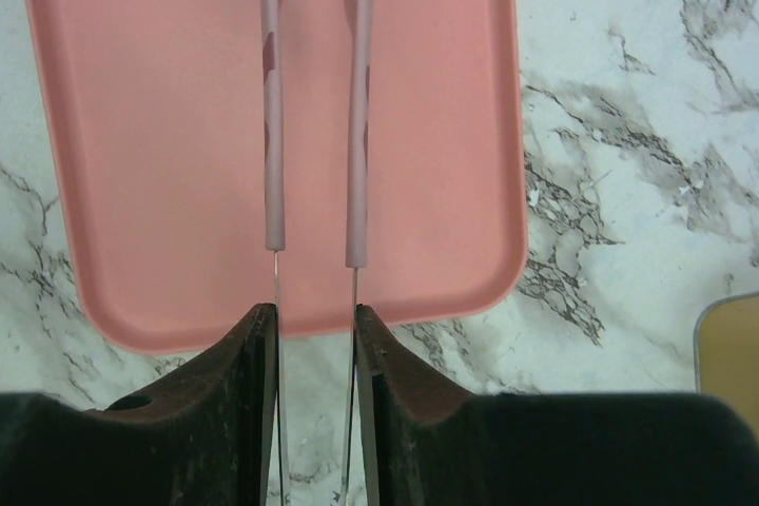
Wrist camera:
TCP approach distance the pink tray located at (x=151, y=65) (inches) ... 5.0
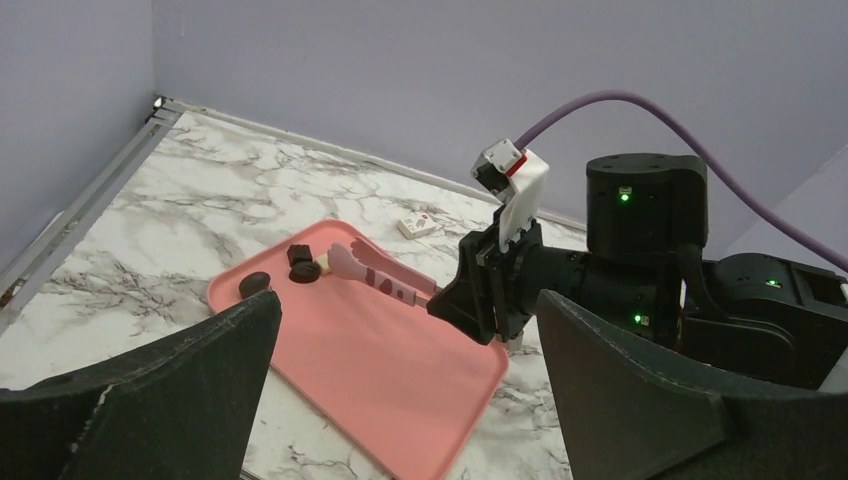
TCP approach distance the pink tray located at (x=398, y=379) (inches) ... 4.2
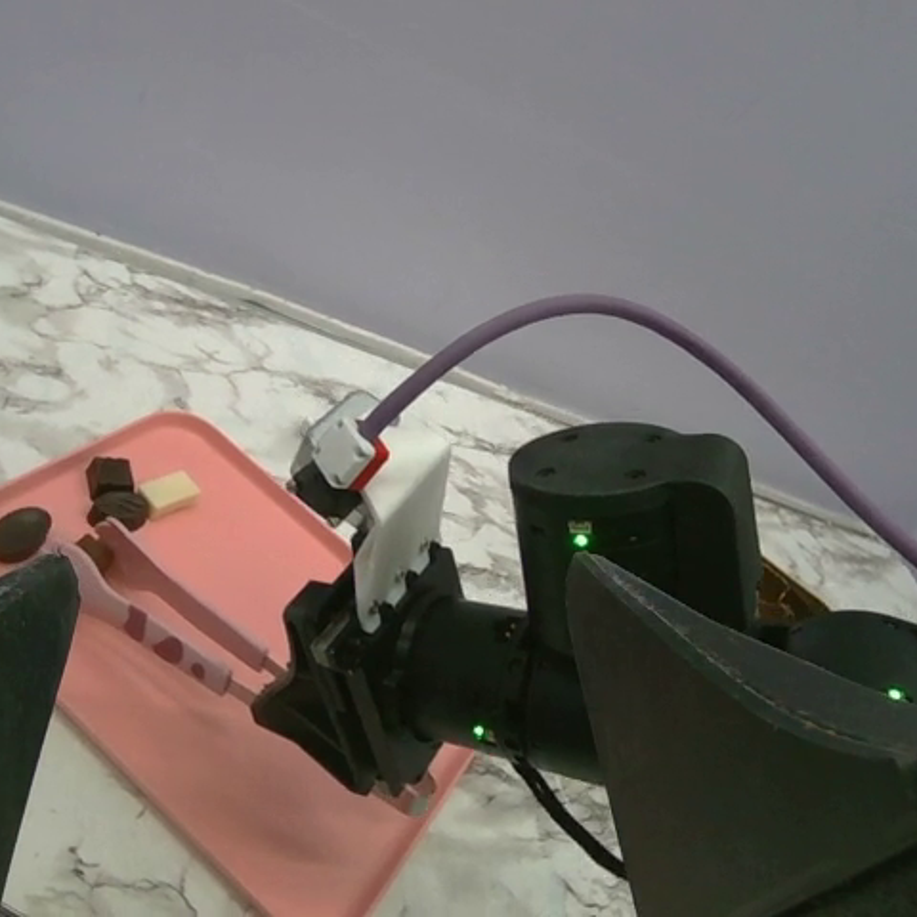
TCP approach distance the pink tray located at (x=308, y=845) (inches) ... 1.7
